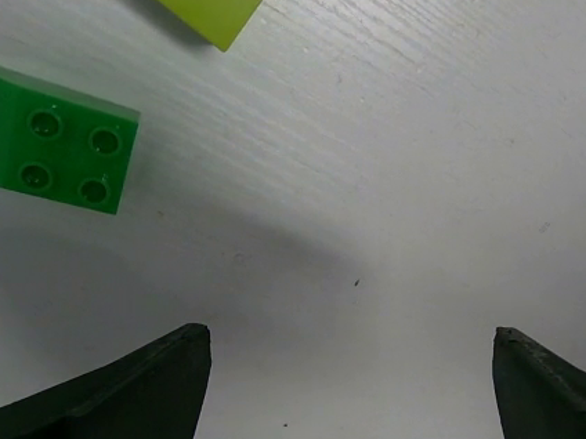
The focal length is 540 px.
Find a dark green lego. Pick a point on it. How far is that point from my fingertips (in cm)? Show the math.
Where the fingertips would meet: pixel (348, 338), depth ~ 14.9 cm
Dark green lego: pixel (44, 140), depth ~ 15.7 cm
Ahead = object depth - fingertip depth = 15.7 - 14.9 = 0.8 cm
Right of the fingertips ~ -8.9 cm
Down from the fingertips ~ -5.7 cm
Straight-line distance = sqrt(ahead**2 + right**2 + down**2) = sqrt(0.8**2 + (-8.9)**2 + (-5.7)**2) = 10.6 cm
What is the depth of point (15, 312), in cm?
19.7
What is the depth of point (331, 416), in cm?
26.9
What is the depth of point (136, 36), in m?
0.171
